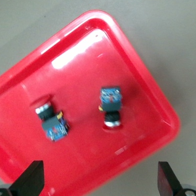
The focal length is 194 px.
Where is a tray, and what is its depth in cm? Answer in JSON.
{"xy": [152, 90], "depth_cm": 32.9}
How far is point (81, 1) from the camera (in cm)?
31.6
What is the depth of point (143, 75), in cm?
32.1
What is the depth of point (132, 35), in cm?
33.3
